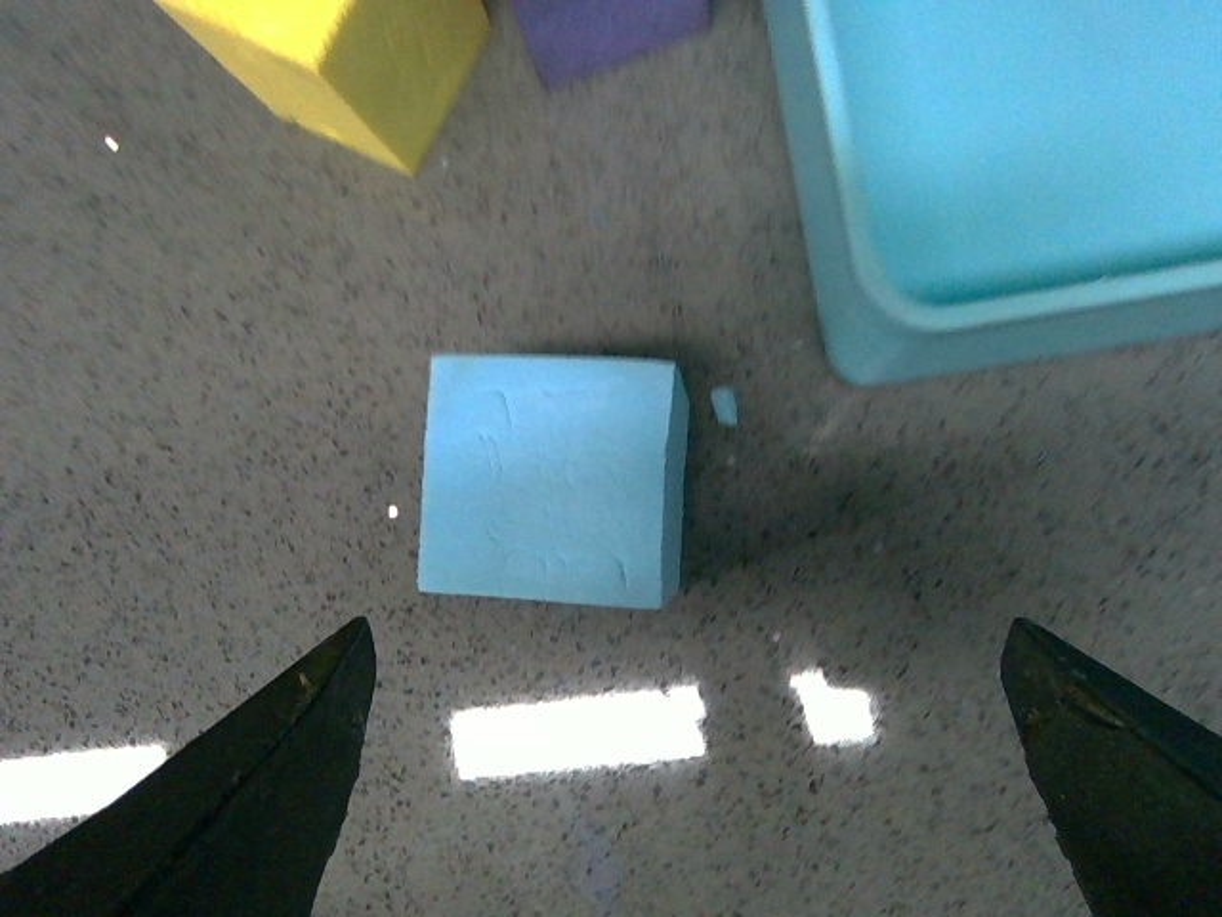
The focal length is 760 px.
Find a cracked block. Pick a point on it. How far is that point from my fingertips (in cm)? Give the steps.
Where the fingertips would meet: at (671, 638), depth ≈ 10.0 cm
Cracked block: at (554, 453), depth ≈ 18.2 cm
Forward = object depth - fingertip depth = 18.2 - 10.0 = 8.2 cm
Right of the fingertips ≈ -2.2 cm
Down from the fingertips ≈ -2.6 cm
Distance = √(forward² + right² + down²) = √(8.2² + (-2.2)² + (-2.6)²) = 8.9 cm
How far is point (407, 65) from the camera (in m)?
0.23
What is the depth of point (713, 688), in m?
0.23
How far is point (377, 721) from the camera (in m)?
0.24
